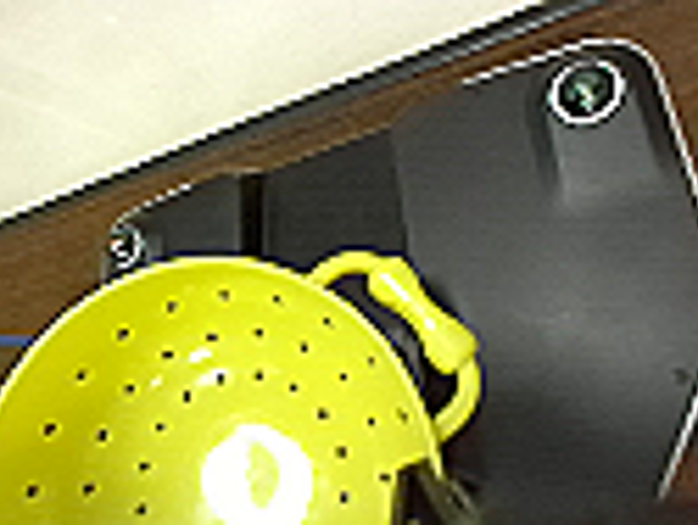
How far would I have to move to get from pixel <214, 80> to pixel <650, 175> in a straight line? In inches, please. Reply in plain English.
Answer: As the crow flies, pixel <214, 80> to pixel <650, 175> is 24.1 inches.
I want to know how far pixel <650, 175> is from the camera. In inches, please. Reply in plain English.
Answer: The camera sees pixel <650, 175> at a depth of 15.0 inches.
Roughly how far is pixel <661, 376> from pixel <483, 432> in the actual scene? In inches, please. Reply in plain English.
Answer: Measured in 3D, the distance from pixel <661, 376> to pixel <483, 432> is 5.2 inches.
Estimate the real-world distance between pixel <600, 304> and pixel <483, 365>. In inches, please. Reply in plain English.
Answer: The distance separating pixel <600, 304> and pixel <483, 365> is roughly 3.9 inches.
